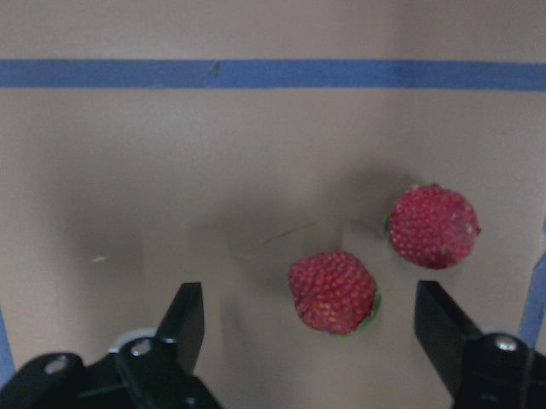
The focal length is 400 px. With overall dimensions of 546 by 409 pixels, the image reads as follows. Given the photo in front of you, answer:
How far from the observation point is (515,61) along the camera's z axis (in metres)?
0.144

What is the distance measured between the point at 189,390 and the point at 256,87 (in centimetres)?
10.3

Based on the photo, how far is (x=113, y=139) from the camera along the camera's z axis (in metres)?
0.150

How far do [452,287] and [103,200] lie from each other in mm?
150

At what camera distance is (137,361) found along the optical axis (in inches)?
3.87

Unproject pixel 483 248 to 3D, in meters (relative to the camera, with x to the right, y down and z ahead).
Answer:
(0.085, 0.019, 0.167)

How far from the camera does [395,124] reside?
150mm

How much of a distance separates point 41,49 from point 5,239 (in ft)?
0.255

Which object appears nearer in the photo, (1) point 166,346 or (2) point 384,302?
(1) point 166,346

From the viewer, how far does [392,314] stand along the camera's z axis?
0.579ft

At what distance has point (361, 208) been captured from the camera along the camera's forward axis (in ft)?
0.526

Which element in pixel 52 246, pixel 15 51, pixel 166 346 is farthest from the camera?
pixel 52 246

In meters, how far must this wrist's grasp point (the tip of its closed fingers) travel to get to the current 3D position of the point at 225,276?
0.036

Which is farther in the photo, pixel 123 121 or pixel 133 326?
pixel 133 326

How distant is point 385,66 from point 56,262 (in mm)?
151

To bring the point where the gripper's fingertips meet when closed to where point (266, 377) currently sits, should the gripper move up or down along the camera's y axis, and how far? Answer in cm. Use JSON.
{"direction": "down", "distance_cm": 4.3}

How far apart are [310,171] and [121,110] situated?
74 millimetres

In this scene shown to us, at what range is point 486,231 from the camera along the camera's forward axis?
165 millimetres

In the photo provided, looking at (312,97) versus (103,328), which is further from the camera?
(103,328)

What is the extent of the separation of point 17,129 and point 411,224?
0.149 metres

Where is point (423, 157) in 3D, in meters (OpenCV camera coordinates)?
(0.056, -0.018, 0.154)

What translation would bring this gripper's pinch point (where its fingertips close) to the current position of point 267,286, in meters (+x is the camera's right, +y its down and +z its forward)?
(-0.017, -0.003, 0.011)

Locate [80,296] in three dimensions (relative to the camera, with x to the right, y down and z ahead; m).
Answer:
(-0.085, 0.040, 0.170)

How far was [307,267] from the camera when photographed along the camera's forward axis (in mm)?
145

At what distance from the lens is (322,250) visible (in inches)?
6.52

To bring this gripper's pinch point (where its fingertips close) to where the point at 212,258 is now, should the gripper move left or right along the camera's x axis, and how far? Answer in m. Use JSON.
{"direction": "left", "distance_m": 0.039}

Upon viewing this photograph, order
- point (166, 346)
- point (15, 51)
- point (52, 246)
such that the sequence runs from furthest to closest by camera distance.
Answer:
point (52, 246)
point (15, 51)
point (166, 346)
